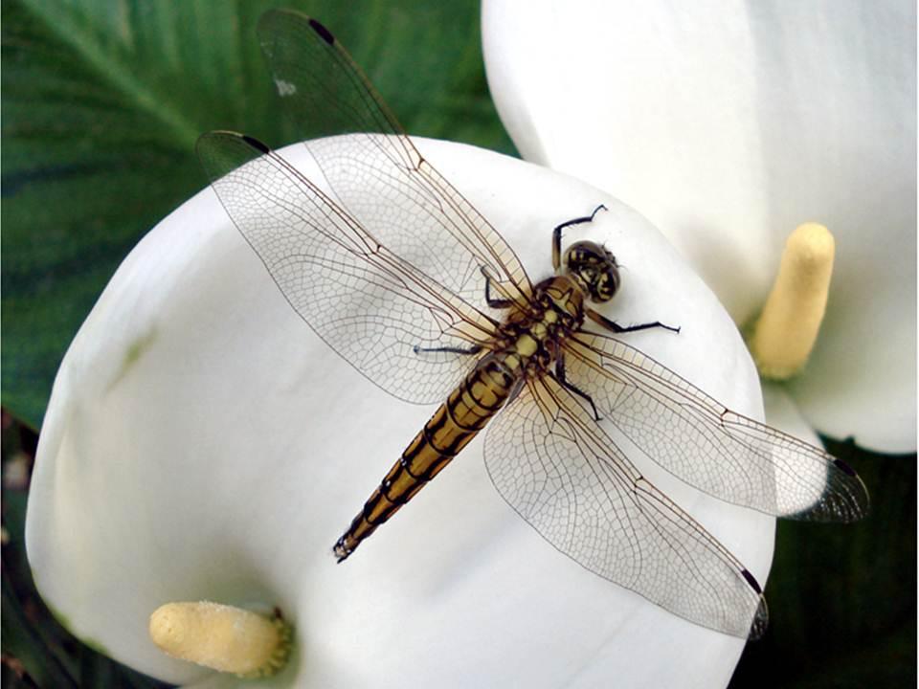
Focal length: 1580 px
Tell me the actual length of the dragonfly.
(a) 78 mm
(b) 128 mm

(a)

